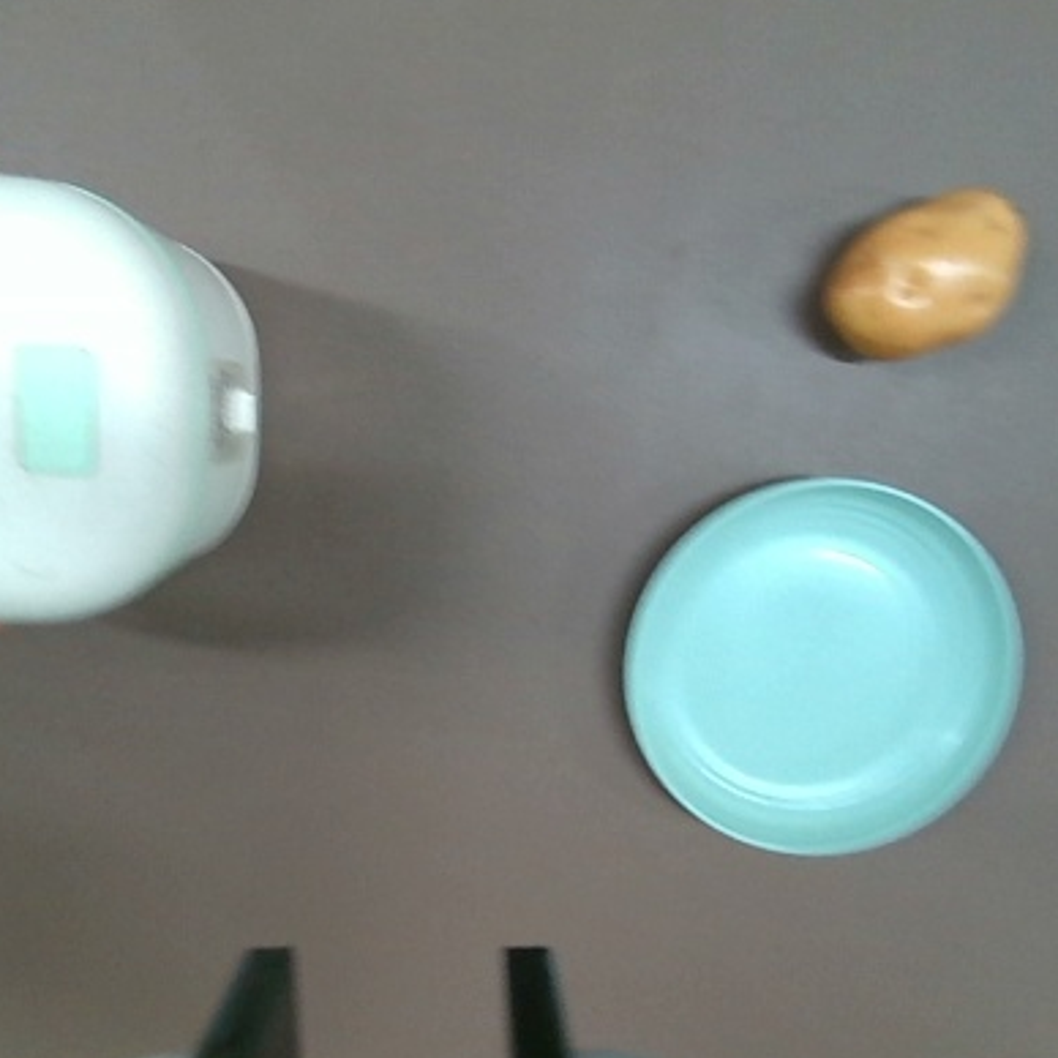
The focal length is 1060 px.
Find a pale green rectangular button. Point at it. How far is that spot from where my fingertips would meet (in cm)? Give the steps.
Where the fingertips would meet: pixel (407, 976), depth ≈ 15.5 cm
Pale green rectangular button: pixel (53, 374), depth ≈ 36.2 cm
Ahead = object depth - fingertip depth = 36.2 - 15.5 = 20.7 cm
Right of the fingertips ≈ -13.5 cm
Down from the fingertips ≈ -13.7 cm
Total distance = sqrt(ahead^2 + right^2 + down^2) = sqrt(20.7^2 + (-13.5)^2 + (-13.7)^2) = 28.3 cm
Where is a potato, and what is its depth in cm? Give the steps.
Position in the image: (931, 274)
Edges: (828, 314), (1027, 239)
Size in the image = sqrt((1027 - 828)^2 + (314 - 239)^2) = 213 px
Physical size ≈ 9.4 cm
Distance from the camera = focal length * physical size / size in the image = 1060 * 9.4 / 213 = 46.8 cm
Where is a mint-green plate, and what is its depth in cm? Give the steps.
Position in the image: (827, 642)
Edges: (625, 668), (1021, 668)
Size in the image = 1021 - 625 = 396 px
Physical size ≈ 20.3 cm
Distance from the camera = focal length * physical size / size in the image = 1060 * 20.3 / 396 = 54.3 cm
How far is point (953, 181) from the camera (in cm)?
51.1
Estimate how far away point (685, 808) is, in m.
0.577
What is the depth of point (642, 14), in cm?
50.0
